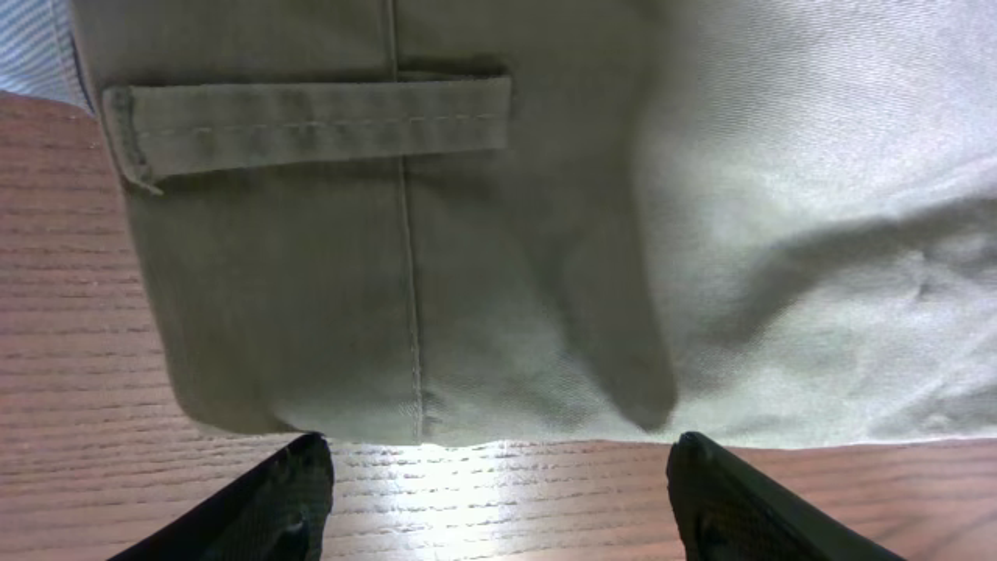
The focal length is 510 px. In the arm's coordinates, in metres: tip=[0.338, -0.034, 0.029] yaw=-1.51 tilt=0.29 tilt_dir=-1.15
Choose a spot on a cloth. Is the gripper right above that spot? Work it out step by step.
Cloth: pixel (447, 289)
Going straight down, the gripper lands at: (462, 373)
Offset right in the picture ≈ -0.002 m
Offset up in the picture ≈ 0.022 m
Picture right, in the arm's axes = (cos(yaw), sin(yaw)) = (cos(-1.51), sin(-1.51)) = (0.061, -0.998)
Picture up, in the arm's axes = (-sin(yaw), cos(yaw)) = (0.998, 0.061)
Move = offset right × picture right + offset up × picture up = -0.002 × (0.061, -0.998) + 0.022 × (0.998, 0.061) = (0.022, 0.003) m
Goal = tip + move = (0.338, -0.034) + (0.022, 0.003) = (0.360, -0.031) m
Distance to move = √(0.022² + 0.003²) = 0.022 m
Lined up (within 0.02 m)? 0.022 ≥ 0.02, so no
